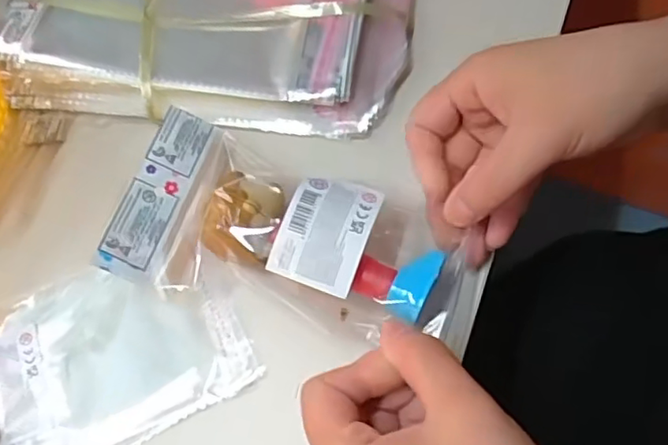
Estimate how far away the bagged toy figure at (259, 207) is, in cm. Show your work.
Endpoints: (129, 182), (471, 324)
True size ~ 18.7 cm
Size in the image = sqrt((471 - 129)**2 + (324 - 182)**2) = 370 px
Focal length ~ 590 px
Depth = focal length * true size / size in the image = 590 * 18.7 / 370 = 29.8 cm
